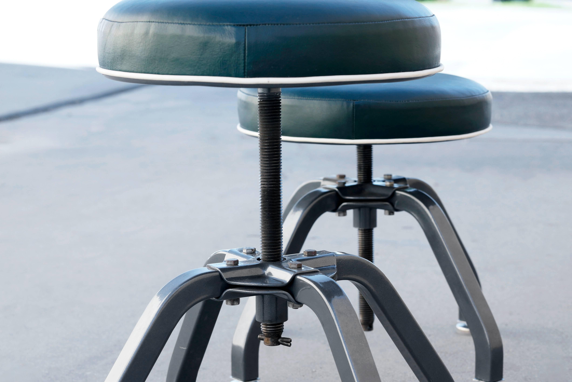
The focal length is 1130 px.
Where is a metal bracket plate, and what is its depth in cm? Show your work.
Pixel: (272, 270)
Edge pixels: (210, 269), (334, 264)
Size in the image = sqrt((334 - 210)**2 + (269 - 264)**2) = 124 px
True size ~ 13.8 cm
Depth = focal length * true size / size in the image = 1130 * 13.8 / 124 = 125.8 cm
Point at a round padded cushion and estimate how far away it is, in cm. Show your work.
Pixel: (378, 111)
Edge pixels: (239, 116), (490, 107)
Size in the image = sqrt((490 - 239)**2 + (116 - 107)**2) = 251 px
True size ~ 32.3 cm
Depth = focal length * true size / size in the image = 1130 * 32.3 / 251 = 145.4 cm
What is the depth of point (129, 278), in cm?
212.3
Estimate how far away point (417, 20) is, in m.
1.145
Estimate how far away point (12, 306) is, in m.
1.958
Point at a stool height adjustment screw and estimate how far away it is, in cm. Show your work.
Pixel: (270, 193)
Edge pixels: (268, 88), (273, 344)
Size in the image = sqrt((273 - 268)**2 + (344 - 88)**2) = 256 px
True size ~ 28.8 cm
Depth = focal length * true size / size in the image = 1130 * 28.8 / 256 = 127.1 cm
